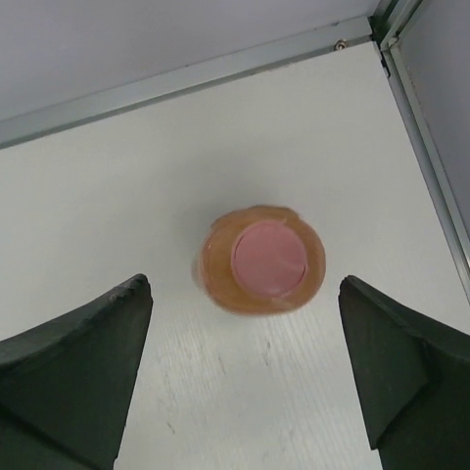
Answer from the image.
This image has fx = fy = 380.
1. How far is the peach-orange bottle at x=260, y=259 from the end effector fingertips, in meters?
0.012 m.
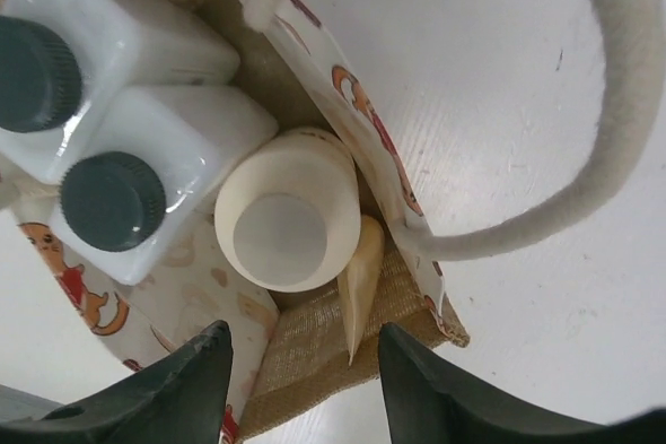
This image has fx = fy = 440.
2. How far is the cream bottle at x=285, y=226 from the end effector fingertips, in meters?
0.050 m.
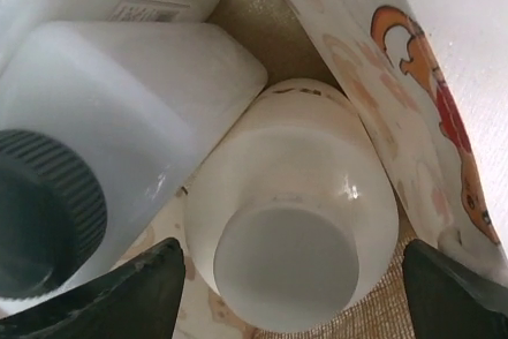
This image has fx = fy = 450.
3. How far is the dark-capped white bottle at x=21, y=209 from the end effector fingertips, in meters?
0.083 m.
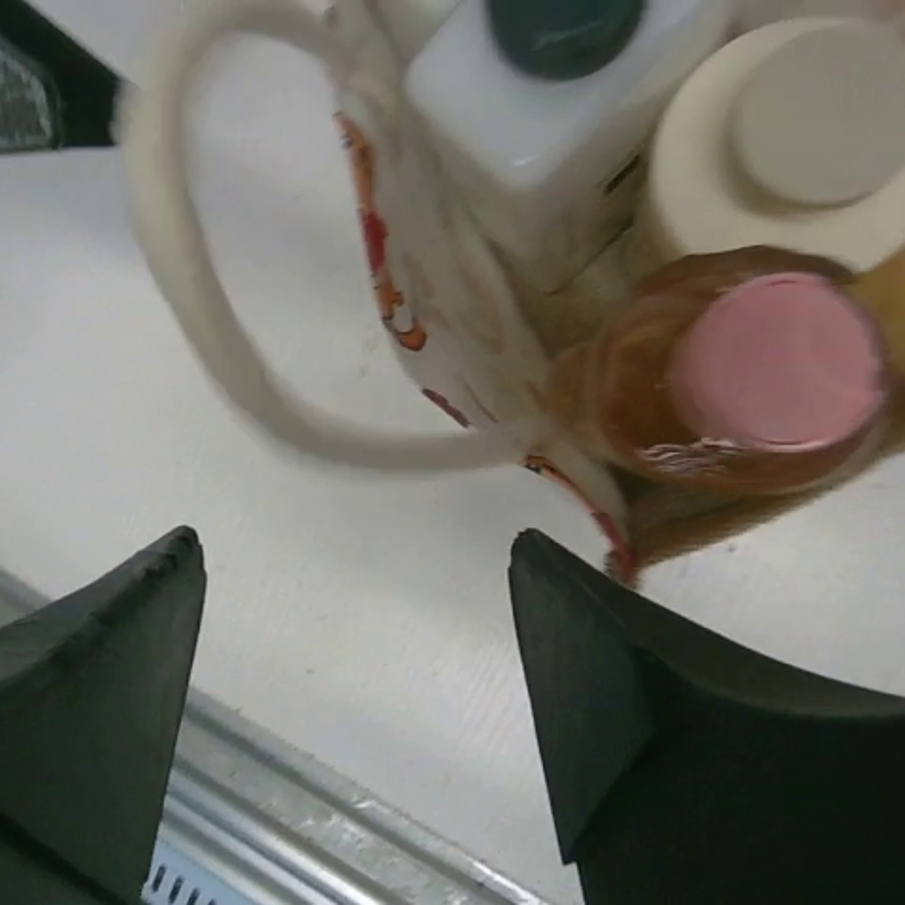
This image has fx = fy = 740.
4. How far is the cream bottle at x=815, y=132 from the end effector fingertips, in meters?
0.138 m.
